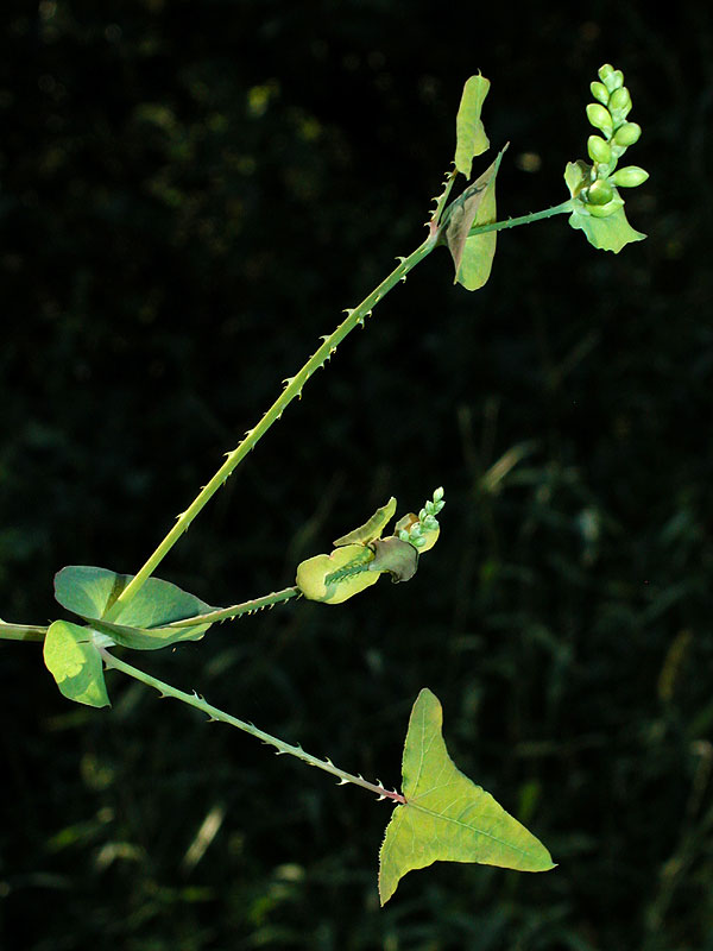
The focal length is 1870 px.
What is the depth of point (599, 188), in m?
0.323
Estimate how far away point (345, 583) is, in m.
0.333
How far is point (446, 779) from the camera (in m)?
0.351
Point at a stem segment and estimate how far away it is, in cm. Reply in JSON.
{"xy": [269, 420], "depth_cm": 29.8}
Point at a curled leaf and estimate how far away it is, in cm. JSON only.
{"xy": [468, 219], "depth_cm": 31.6}
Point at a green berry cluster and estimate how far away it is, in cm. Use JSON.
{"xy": [610, 145], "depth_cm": 32.4}
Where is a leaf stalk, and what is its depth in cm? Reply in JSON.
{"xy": [247, 728], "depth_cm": 31.1}
